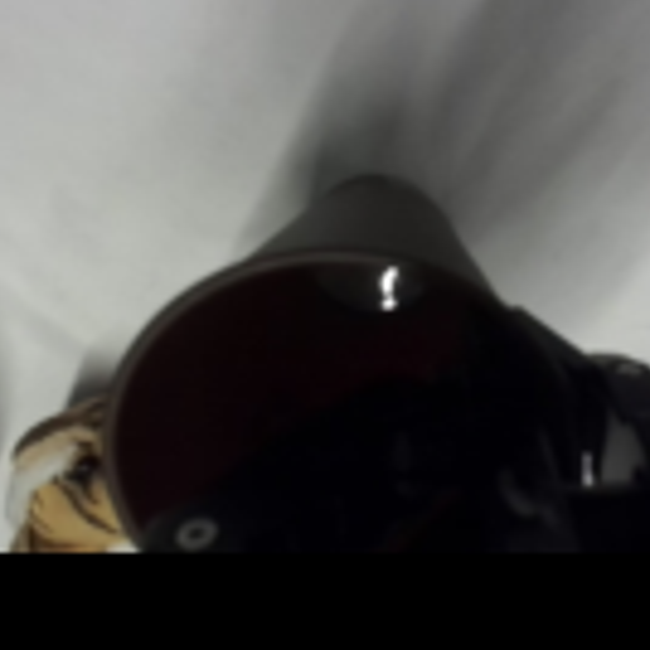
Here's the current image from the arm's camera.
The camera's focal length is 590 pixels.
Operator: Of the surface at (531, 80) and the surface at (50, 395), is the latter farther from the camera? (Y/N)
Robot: Y
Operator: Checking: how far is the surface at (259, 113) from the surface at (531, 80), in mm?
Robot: Somewhere around 101 millimetres.
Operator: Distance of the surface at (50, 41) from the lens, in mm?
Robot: Roughly 202 millimetres from the viewpoint.
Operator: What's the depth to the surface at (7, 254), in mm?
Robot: Approximately 237 millimetres.
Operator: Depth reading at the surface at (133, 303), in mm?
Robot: The depth is 245 millimetres.
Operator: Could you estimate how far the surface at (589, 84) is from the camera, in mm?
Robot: Around 200 millimetres.
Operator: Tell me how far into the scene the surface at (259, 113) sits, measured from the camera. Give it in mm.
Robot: It's roughly 210 millimetres from the lens.
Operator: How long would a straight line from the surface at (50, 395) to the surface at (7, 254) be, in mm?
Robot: I get 62 millimetres.
